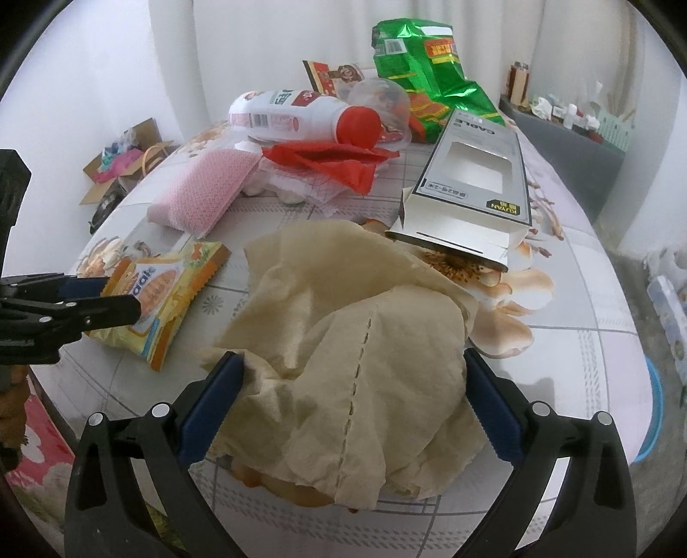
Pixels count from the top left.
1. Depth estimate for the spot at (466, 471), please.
about 8.5 cm
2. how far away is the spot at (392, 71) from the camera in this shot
about 25.3 cm
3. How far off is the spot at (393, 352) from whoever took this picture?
about 8.9 cm
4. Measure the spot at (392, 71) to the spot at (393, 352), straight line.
about 33.9 cm
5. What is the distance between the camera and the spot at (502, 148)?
about 19.3 cm
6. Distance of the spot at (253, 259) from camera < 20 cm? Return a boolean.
true
